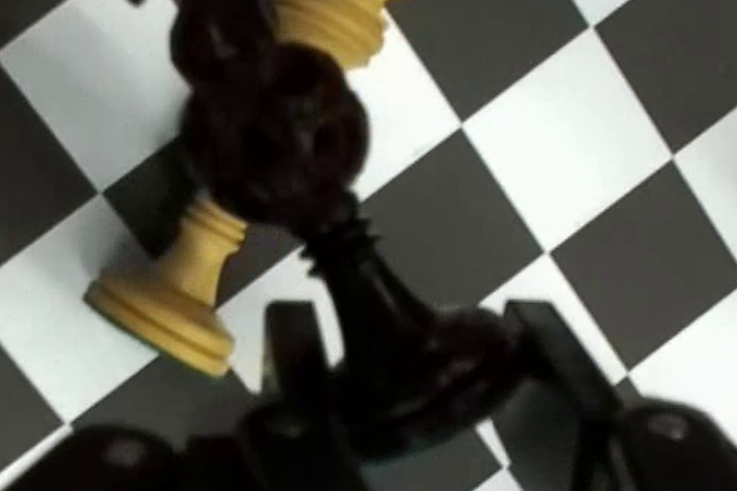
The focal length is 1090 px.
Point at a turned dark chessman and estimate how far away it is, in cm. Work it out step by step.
Pixel: (276, 113)
Edges: (215, 199), (364, 112)
Size in pixels = sqrt((364 - 215)^2 + (199 - 112)^2) = 173 px
Actual size ≈ 2.3 cm
Distance = focal length * actual size / size in pixels = 1090 * 2.3 / 173 = 14.5 cm
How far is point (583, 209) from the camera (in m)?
0.27
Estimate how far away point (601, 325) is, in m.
0.28
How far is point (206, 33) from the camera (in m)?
0.15
